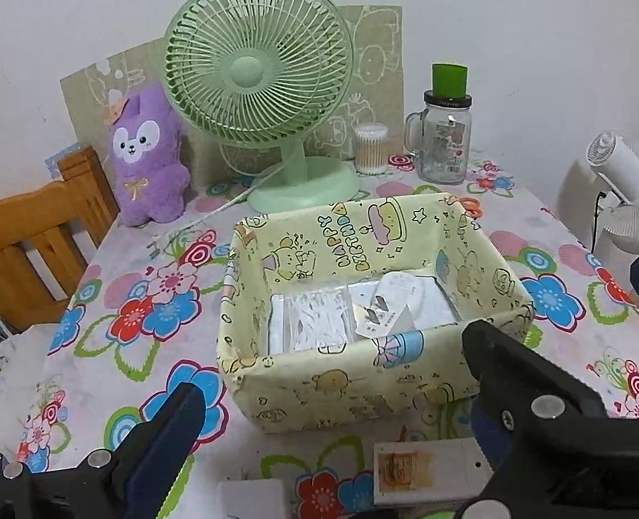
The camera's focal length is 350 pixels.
Straight-line distance, the surface at 594,120 to the yellow cartoon-print fabric basket near 377,387?
[A] 85.4 cm
[B] 40.7 cm
[C] 58.9 cm
[D] 28.1 cm
=> A
Quick one: the surface at 452,211 or the yellow cartoon-print fabric basket near 377,387, which is farther out from the camera?
[A] the yellow cartoon-print fabric basket near 377,387
[B] the surface at 452,211
=> B
Need depth of the long white power strip near 423,472 from the camera.
[A] 18.4 cm
[B] 31.5 cm
=> A
Tell me the distance from the viewpoint to the surface at 324,68.
[A] 130.1 cm
[B] 65.2 cm
[C] 32.6 cm
[D] 259.9 cm
=> C
How far off is the surface at 463,265 from whoever took this picture?
[A] 27.3 cm
[B] 13.3 cm
[C] 115.5 cm
[D] 56.1 cm
=> A
What's the camera depth reading for the surface at 528,313?
[A] 9.5 cm
[B] 5.0 cm
[C] 18.3 cm
[D] 2.6 cm
=> C
Give me the range from the camera to the surface at 594,120.
[A] 146.0 cm
[B] 59.5 cm
[C] 93.2 cm
[D] 228.5 cm
=> B
